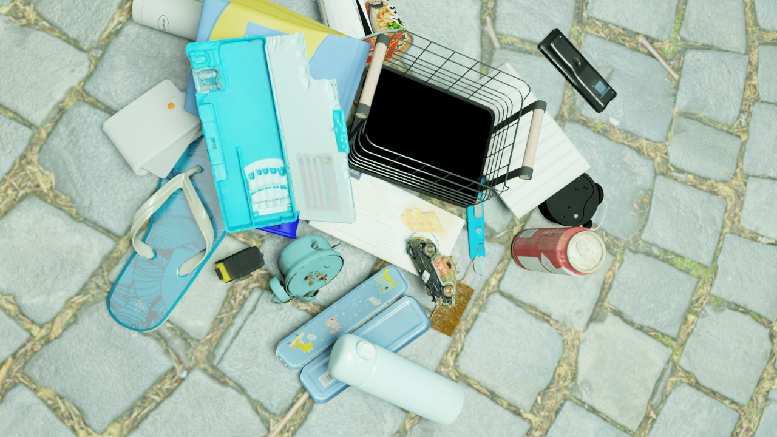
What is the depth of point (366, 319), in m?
0.788
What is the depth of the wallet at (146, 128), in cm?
74.9
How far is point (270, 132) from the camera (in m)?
0.629
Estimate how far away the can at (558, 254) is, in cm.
80.1
